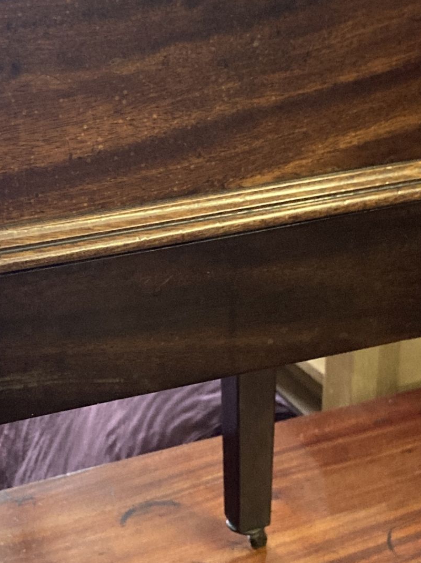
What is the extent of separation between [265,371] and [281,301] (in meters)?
0.52

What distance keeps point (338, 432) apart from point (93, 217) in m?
0.84

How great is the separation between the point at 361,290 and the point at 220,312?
0.10 m

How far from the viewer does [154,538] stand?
125 centimetres

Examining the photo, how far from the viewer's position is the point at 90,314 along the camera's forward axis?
668mm

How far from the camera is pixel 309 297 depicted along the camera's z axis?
0.73 metres

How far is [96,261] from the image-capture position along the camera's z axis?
660 millimetres

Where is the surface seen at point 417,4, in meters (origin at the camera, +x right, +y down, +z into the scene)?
(0.12, -0.16, 0.70)

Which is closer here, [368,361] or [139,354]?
[139,354]

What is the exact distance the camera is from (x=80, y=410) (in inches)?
70.2

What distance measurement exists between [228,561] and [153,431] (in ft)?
1.27

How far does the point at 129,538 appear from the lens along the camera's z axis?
1.25 metres

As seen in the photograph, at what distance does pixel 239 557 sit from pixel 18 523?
0.24 metres

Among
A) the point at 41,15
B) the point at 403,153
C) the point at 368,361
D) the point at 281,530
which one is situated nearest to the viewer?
the point at 41,15

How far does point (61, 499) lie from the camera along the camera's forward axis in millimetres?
1307

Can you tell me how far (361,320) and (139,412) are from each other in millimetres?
912

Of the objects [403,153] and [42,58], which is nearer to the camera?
[42,58]

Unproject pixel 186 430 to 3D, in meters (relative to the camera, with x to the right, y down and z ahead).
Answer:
(-0.03, 0.20, 1.58)

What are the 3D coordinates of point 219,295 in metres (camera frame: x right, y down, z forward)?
(0.01, 0.01, 0.70)

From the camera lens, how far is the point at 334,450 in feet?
4.58

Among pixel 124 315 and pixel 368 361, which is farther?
pixel 368 361

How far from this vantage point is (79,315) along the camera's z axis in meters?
0.67

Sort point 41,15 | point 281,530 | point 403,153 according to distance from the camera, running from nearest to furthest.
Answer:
1. point 41,15
2. point 403,153
3. point 281,530
